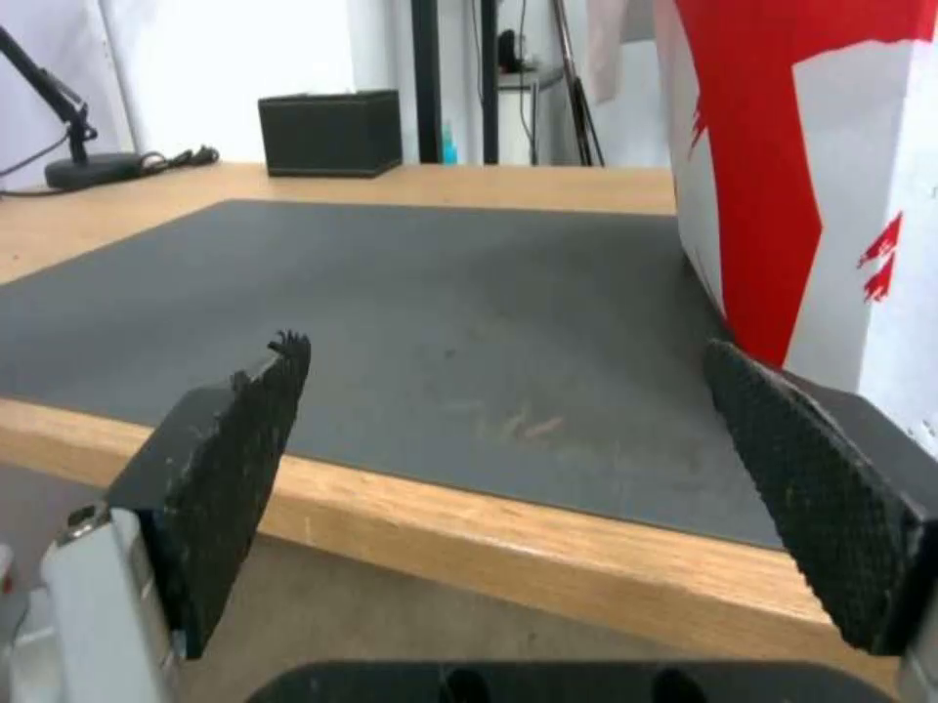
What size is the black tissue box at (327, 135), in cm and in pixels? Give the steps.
Actual size ~ 23.1 cm
Edges: (262, 138), (400, 132)
Apparent size = sqrt((400 - 262)**2 + (138 - 132)**2) = 138 px
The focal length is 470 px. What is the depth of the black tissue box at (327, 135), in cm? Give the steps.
Distance = focal length * actual size / apparent size = 470 * 23.1 / 138 = 78.7 cm
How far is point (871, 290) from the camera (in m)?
0.179
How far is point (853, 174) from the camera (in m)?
0.176
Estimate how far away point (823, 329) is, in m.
0.199
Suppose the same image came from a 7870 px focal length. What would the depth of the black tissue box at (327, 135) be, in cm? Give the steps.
Distance = focal length * actual size / apparent size = 7870 * 23.1 / 138 = 1317.4 cm
